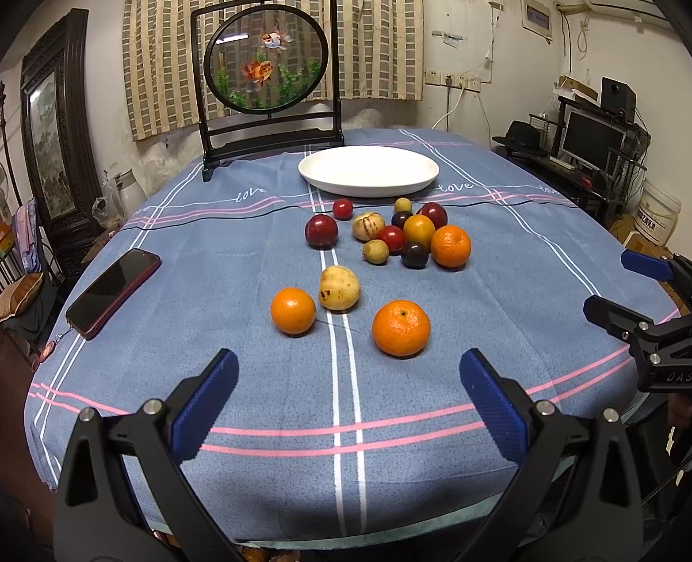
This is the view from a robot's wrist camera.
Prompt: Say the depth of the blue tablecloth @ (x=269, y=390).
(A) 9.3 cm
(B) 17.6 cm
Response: (B) 17.6 cm

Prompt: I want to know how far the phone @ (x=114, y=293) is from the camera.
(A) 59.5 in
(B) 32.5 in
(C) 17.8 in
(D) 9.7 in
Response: (D) 9.7 in

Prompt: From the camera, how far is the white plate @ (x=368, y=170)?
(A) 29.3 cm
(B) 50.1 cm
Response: (B) 50.1 cm

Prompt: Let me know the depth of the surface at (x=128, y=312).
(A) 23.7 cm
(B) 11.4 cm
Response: (A) 23.7 cm

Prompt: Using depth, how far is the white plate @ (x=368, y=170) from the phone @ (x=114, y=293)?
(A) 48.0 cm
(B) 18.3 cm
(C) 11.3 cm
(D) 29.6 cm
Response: (A) 48.0 cm

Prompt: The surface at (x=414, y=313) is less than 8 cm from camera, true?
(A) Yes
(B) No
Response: (B) No

